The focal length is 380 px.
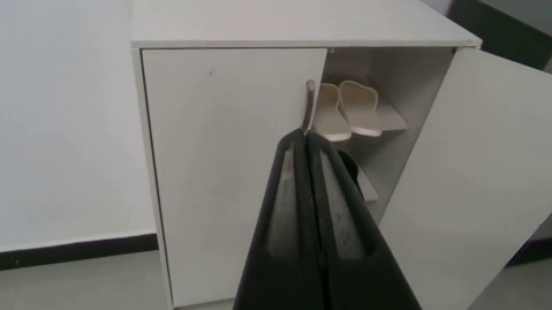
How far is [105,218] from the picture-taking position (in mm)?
813

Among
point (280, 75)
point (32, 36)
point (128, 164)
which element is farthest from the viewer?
point (128, 164)

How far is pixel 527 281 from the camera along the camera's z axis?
987mm

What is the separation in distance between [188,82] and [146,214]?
52.3 cm

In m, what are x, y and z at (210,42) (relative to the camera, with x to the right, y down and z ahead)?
(-0.066, -0.113, 0.379)

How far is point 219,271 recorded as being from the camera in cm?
65.0

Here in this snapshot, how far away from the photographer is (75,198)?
0.758 metres

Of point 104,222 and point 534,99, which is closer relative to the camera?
point 534,99

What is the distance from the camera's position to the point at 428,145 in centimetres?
57.7

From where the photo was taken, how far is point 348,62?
720 mm

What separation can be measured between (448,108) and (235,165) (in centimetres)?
31.0

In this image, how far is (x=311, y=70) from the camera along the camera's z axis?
17.21 inches

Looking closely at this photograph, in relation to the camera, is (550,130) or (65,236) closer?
(550,130)

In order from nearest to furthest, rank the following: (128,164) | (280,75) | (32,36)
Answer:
1. (280,75)
2. (32,36)
3. (128,164)

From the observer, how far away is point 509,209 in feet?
1.800

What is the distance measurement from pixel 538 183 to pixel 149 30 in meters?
0.529

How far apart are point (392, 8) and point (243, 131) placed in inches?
10.96

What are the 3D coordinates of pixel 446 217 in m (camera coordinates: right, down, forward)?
(0.280, 0.102, 0.618)

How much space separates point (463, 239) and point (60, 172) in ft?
2.404

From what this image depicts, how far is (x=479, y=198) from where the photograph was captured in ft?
1.866

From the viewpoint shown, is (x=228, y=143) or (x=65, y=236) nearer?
(x=228, y=143)

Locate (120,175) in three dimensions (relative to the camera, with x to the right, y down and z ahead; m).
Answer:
(-0.313, 0.041, 0.752)

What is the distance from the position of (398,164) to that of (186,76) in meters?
0.423
